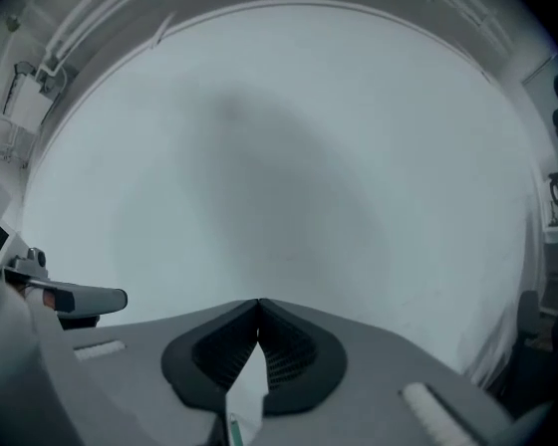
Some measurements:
Question: Does the surface at 371,132 lie beyond 0.5 m of the camera?
A: No
B: Yes
Answer: A

Question: Estimate the real-world distance between the surface at 239,147 and the surface at 320,158.
A: 0.136 m
B: 0.228 m
Answer: A

Question: Give me the range from the camera to the surface at 343,107.
A: 0.488 m
B: 0.245 m
Answer: B

Question: Depth reading at the surface at 234,136?
A: 0.469 m
B: 0.918 m
C: 0.123 m
D: 0.240 m
Answer: D

Question: How far back from the lens is the surface at 239,147?
A: 0.237 m
B: 0.503 m
Answer: A

